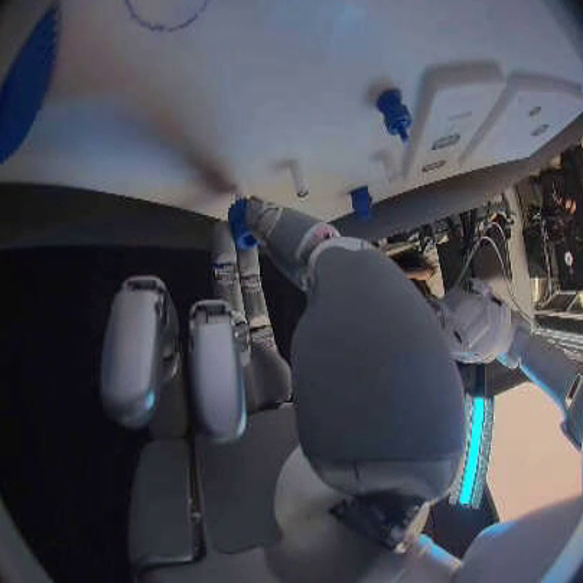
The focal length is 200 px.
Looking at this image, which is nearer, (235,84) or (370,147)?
(235,84)

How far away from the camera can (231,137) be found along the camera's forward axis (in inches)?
3.28

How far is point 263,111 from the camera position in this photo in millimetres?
75

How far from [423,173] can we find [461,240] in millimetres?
731

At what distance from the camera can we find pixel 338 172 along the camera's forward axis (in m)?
0.144

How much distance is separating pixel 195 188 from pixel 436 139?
0.558 ft

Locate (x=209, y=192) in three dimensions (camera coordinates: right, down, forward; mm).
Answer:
(-55, -54, 119)

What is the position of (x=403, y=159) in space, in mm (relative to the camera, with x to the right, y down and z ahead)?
(96, -92, 137)

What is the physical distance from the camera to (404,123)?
7.7 cm

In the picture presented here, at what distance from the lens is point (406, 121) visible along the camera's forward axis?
0.076 metres

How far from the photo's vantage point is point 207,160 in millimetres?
92

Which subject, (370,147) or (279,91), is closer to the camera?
(279,91)

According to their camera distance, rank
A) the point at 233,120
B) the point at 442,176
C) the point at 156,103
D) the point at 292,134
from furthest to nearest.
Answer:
the point at 442,176
the point at 292,134
the point at 233,120
the point at 156,103

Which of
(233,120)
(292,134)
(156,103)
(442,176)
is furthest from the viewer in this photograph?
(442,176)

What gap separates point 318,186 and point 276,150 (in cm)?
6.6

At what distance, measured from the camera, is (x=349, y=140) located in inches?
4.26

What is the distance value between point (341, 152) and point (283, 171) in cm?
4.1

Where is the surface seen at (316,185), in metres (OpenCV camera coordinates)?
(0.022, -0.073, 0.157)

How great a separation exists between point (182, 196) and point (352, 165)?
12.7 cm

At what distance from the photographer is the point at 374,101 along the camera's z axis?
0.079 meters

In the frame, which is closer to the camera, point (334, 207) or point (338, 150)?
point (338, 150)

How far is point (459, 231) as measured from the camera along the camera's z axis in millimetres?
624
